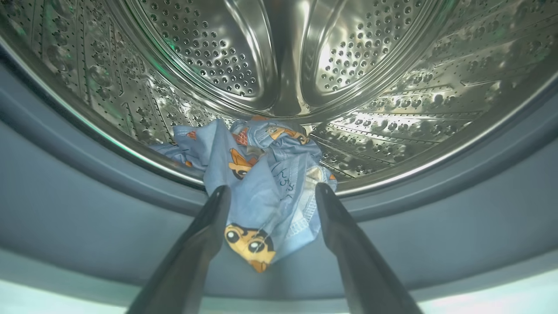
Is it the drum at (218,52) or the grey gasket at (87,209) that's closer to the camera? the grey gasket
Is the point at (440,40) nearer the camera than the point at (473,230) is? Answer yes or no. no
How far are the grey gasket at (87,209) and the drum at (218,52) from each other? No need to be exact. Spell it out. thirty-two centimetres
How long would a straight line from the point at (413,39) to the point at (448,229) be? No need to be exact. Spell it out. thirty-two centimetres
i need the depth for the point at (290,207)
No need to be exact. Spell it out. fifteen centimetres
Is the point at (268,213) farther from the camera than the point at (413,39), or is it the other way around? the point at (413,39)
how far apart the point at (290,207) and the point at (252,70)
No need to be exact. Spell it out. twenty-nine centimetres
